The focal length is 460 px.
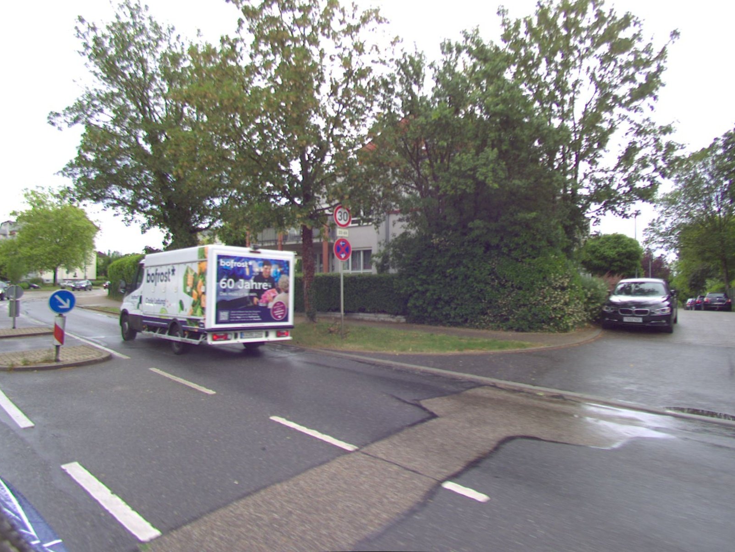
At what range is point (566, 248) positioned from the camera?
13.5 meters

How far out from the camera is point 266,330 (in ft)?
28.2

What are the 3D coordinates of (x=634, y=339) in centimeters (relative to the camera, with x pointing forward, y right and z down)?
(1212, 716, 165)

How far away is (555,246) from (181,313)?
32.2 ft

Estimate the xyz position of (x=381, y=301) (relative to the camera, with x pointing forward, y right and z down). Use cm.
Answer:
(1657, 50, 92)

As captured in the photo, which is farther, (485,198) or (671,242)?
(671,242)

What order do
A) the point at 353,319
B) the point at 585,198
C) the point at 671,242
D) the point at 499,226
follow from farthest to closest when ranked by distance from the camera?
1. the point at 671,242
2. the point at 353,319
3. the point at 585,198
4. the point at 499,226

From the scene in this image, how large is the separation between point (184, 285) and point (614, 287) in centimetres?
1265

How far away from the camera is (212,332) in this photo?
8570 millimetres

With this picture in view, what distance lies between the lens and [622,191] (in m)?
14.6

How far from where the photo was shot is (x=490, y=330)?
1371 centimetres

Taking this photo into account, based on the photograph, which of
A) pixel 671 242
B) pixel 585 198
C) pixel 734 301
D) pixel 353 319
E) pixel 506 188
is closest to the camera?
pixel 506 188

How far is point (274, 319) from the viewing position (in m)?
8.73

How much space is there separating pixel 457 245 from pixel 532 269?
90.2 inches

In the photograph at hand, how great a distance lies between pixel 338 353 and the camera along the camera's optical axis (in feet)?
36.1

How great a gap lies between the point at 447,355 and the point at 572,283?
4837 mm

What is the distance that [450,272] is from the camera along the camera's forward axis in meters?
14.2

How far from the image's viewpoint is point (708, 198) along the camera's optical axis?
132 feet

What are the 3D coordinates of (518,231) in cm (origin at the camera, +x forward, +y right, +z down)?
(1265, 421, -120)

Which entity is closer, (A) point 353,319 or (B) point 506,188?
(B) point 506,188

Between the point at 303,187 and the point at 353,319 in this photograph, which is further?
the point at 353,319

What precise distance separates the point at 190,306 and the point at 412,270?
7749mm

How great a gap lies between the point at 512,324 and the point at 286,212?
7.61 metres
